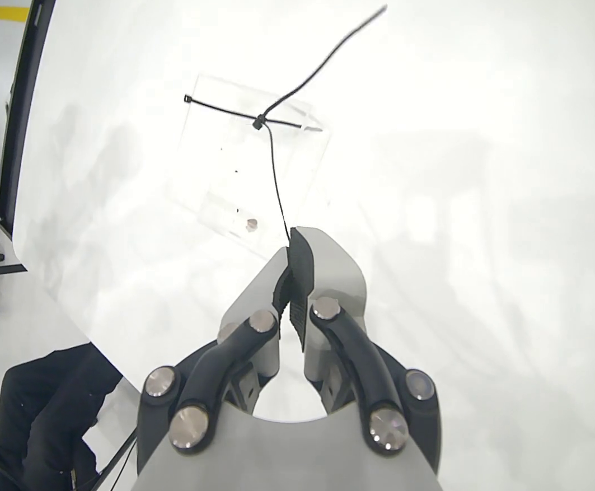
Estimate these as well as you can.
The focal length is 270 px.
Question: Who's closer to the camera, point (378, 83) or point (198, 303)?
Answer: Should be point (378, 83).

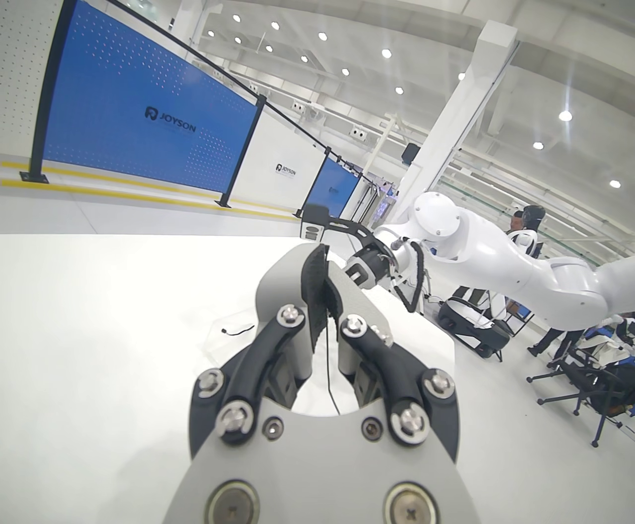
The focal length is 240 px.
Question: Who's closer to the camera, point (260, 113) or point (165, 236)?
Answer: Should be point (165, 236).

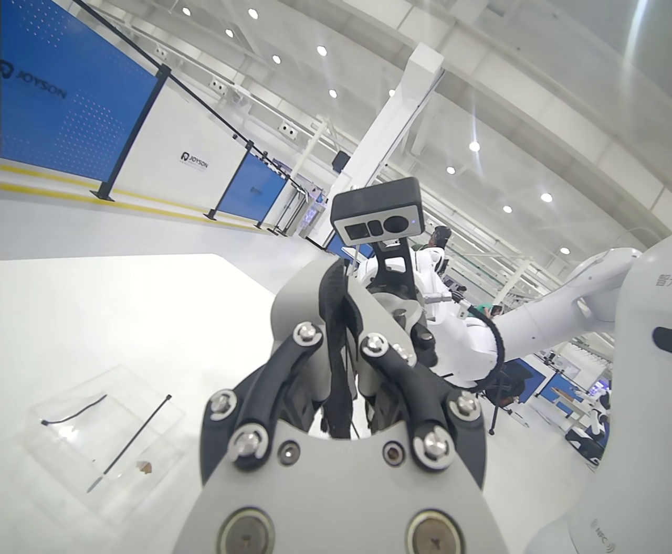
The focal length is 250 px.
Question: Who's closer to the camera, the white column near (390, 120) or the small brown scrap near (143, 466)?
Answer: Should be the small brown scrap.

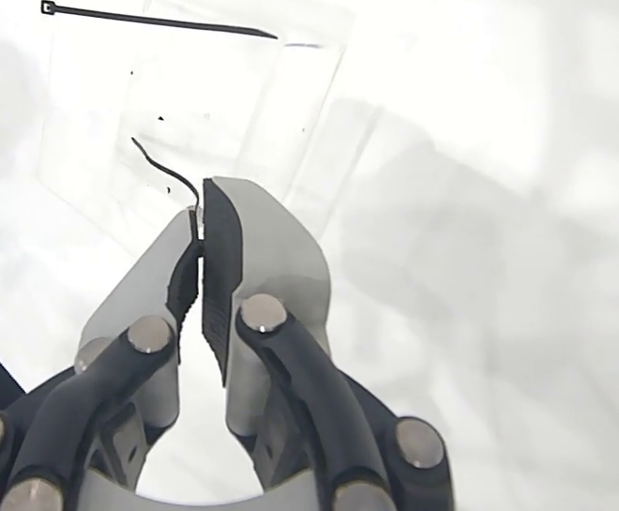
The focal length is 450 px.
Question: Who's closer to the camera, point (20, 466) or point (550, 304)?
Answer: Should be point (20, 466).

